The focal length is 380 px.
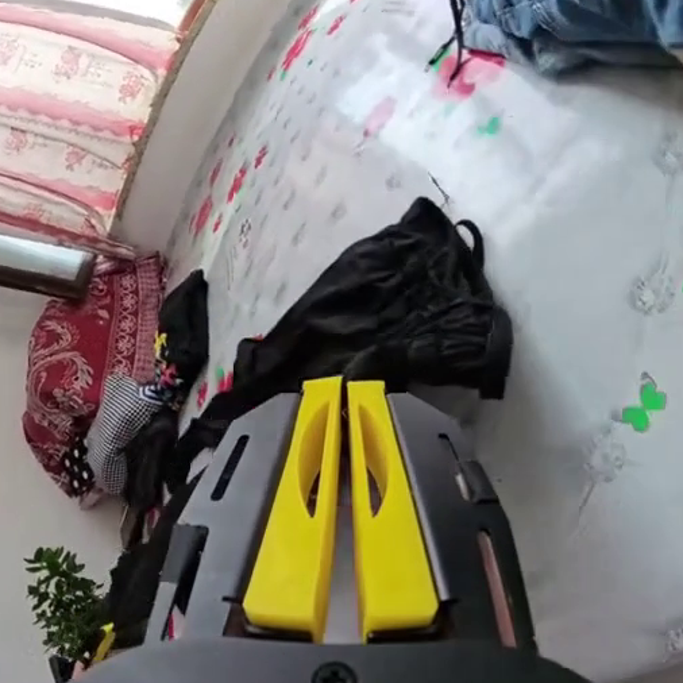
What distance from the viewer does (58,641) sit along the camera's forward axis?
0.946 metres

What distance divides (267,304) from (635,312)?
31.63 inches

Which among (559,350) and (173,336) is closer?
(559,350)

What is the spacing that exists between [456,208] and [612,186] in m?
0.217

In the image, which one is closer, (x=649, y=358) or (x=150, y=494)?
(x=649, y=358)

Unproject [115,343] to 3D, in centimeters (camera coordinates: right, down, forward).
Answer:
(-137.9, -1.9, 207.4)

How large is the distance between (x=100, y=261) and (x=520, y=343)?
2.839 meters

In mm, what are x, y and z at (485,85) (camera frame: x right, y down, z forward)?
(229, -412, 514)

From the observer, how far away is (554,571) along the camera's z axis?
0.895 ft

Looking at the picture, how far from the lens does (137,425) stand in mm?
1341

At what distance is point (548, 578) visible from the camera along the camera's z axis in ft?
0.899

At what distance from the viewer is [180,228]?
8.008 ft

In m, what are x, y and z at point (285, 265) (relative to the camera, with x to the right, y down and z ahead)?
(-0.136, -0.189, 0.920)

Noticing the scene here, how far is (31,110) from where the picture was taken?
1557 millimetres

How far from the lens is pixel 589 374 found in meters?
0.311

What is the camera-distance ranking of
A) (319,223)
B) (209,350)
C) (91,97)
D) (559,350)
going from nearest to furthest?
(559,350), (319,223), (209,350), (91,97)

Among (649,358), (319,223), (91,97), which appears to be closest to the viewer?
(649,358)

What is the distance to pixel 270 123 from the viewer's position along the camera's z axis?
4.670ft

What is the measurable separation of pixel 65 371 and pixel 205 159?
1567 mm

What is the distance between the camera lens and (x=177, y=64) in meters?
1.777

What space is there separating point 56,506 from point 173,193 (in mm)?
2223

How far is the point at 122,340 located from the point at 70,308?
43.9 cm

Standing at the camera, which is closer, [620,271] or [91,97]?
[620,271]
